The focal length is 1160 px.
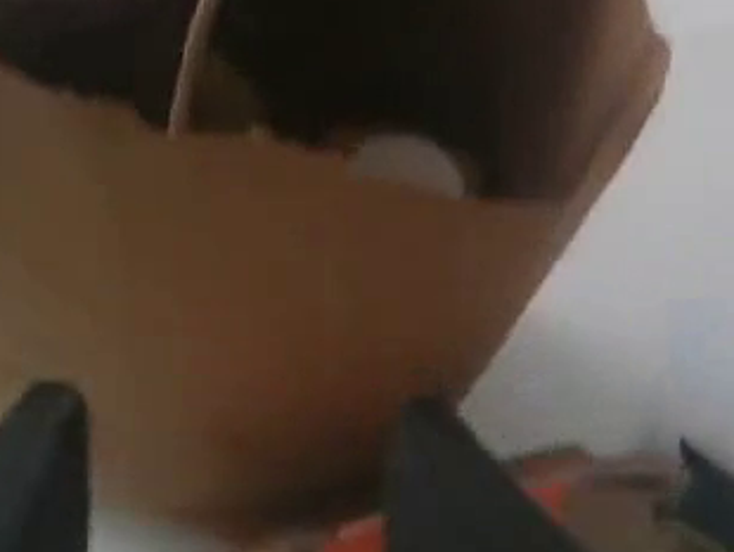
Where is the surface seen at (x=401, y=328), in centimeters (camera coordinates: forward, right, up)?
(27.0, 0.8, -1.2)

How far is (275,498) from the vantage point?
37.2cm

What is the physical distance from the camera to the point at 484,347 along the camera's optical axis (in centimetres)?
29.5

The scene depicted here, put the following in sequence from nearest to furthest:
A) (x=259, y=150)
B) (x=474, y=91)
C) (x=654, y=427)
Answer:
1. (x=259, y=150)
2. (x=474, y=91)
3. (x=654, y=427)

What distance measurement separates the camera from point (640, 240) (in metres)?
0.544

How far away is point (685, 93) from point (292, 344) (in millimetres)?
377

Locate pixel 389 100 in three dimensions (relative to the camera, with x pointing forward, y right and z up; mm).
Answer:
(384, 8, 58)

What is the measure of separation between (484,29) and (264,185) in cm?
13.7

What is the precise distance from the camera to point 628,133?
0.245 metres

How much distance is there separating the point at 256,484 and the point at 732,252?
0.280 meters

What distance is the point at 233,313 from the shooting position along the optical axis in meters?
0.266

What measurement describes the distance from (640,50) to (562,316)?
0.905 feet

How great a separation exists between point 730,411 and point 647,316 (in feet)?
0.164

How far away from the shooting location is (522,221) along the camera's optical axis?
0.756 ft

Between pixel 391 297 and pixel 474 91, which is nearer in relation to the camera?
pixel 391 297

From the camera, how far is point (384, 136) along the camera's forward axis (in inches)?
14.89

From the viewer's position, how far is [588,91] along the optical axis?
28.5 cm

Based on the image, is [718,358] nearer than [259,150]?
No

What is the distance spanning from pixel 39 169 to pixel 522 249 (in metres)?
0.101

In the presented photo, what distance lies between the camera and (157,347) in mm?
288

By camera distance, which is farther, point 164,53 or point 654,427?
point 654,427

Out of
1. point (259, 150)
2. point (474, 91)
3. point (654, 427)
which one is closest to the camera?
point (259, 150)

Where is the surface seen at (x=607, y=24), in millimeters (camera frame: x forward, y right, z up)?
(274, 55, 58)
